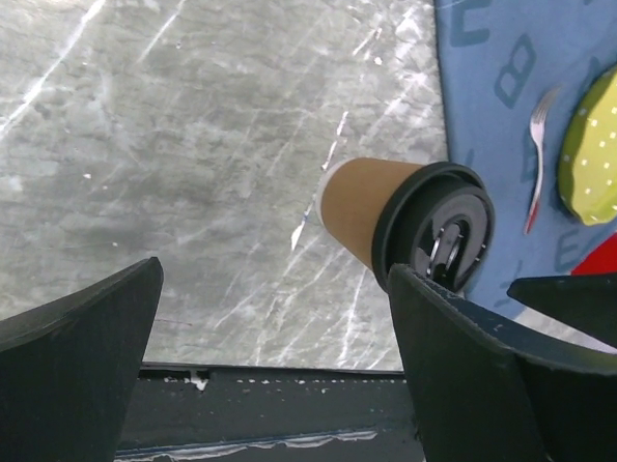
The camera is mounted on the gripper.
* **the cup left-right offset:** 2.9 inches right
* **axial distance tip to the cup:** 2.4 inches
